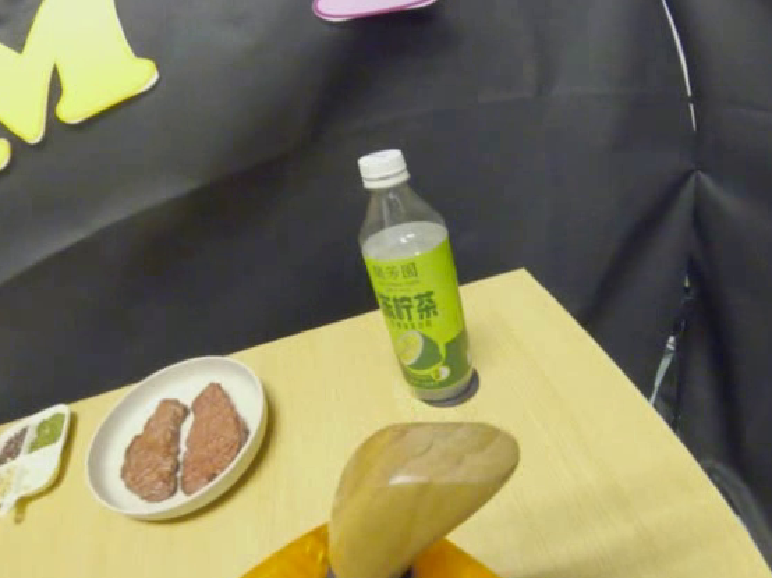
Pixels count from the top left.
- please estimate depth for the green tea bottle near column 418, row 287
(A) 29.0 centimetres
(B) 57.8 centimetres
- A
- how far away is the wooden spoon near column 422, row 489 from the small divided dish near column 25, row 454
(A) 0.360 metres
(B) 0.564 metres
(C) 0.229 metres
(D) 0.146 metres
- B
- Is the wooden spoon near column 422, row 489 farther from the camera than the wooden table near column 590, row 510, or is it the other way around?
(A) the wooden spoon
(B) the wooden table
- B
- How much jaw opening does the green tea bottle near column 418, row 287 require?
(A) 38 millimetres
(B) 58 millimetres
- B
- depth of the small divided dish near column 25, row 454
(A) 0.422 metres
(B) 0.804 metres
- A
